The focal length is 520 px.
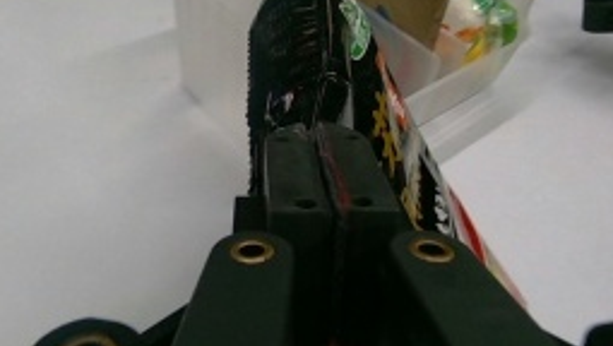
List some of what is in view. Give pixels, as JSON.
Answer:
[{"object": "bag", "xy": [316, 66]}]

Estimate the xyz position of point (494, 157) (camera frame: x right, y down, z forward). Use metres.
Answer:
(0.124, -0.011, 0.360)

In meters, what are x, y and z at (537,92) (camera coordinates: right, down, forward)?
(0.178, -0.063, 0.417)

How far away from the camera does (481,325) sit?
0.060 metres

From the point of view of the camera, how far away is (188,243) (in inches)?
10.63

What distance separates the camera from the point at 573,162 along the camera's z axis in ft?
1.220

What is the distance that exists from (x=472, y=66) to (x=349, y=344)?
28.5 cm

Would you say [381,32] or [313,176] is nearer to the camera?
[313,176]

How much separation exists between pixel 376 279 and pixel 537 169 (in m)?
0.313

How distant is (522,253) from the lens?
312mm

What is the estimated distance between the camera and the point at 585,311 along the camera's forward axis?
0.967ft

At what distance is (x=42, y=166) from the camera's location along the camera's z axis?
0.281 metres

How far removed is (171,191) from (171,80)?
0.311 feet

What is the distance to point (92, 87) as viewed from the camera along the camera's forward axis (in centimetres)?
32.8

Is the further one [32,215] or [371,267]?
[32,215]

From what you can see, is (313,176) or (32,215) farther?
(32,215)

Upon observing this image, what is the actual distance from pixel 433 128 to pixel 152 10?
0.231 meters

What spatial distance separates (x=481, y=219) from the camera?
32.3 centimetres
